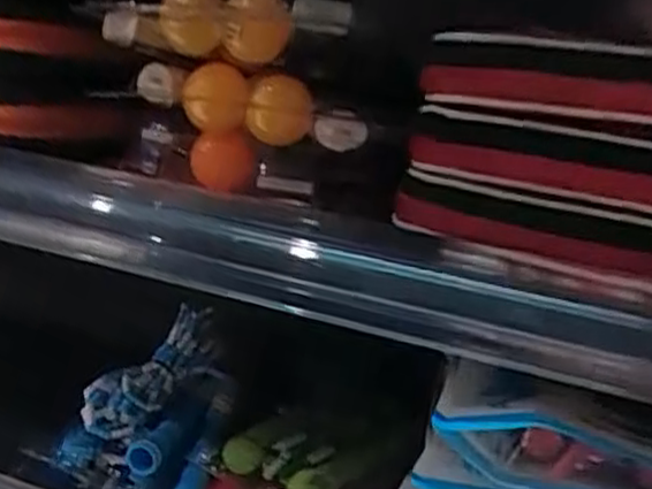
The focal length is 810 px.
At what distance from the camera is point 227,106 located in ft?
1.539

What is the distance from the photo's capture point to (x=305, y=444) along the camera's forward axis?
578 mm

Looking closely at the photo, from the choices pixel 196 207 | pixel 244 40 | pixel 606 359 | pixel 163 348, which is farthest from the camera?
pixel 163 348

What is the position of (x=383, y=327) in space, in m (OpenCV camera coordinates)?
(0.029, 0.043, 0.422)

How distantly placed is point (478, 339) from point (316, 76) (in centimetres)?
17.8

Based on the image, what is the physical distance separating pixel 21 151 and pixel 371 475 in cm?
32.0

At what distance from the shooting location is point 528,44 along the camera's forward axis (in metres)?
0.386

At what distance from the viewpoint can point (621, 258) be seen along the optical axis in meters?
0.410

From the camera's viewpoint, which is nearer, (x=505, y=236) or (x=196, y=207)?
(x=505, y=236)

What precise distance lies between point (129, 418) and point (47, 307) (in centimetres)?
45.0

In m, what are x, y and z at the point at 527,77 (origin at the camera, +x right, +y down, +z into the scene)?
(0.091, -0.076, 0.392)

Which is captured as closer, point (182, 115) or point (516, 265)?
point (516, 265)

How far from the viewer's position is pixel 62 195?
0.479m

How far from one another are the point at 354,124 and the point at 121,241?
0.485 feet

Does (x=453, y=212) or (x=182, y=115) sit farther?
(x=182, y=115)

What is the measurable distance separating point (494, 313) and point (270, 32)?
0.179 metres

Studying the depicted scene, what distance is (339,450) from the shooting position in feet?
1.894

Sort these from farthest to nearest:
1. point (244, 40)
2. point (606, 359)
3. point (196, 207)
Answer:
point (196, 207) → point (244, 40) → point (606, 359)

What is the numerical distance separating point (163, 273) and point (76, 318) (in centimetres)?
57.0

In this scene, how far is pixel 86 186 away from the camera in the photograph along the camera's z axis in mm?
473

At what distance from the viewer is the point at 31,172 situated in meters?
0.481

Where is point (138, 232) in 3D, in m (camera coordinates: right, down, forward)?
(-0.108, -0.007, 0.465)

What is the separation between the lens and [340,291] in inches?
17.22
